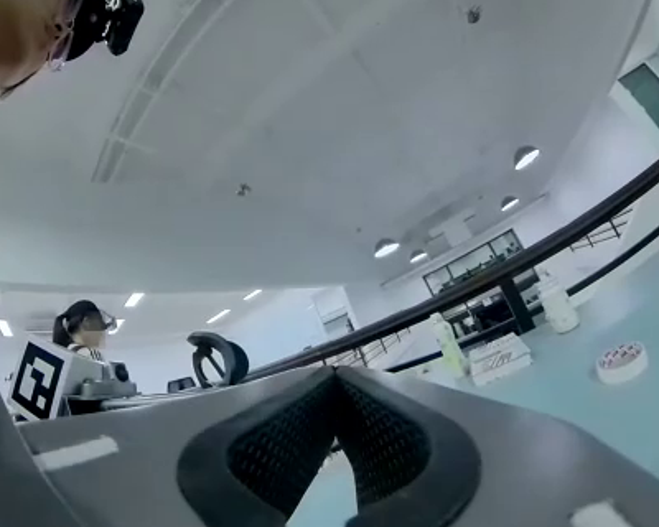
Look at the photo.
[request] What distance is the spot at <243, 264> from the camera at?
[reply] Around 4.30 meters.
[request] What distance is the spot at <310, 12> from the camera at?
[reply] Around 1.92 meters.
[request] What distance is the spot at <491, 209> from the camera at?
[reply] Around 6.38 meters.
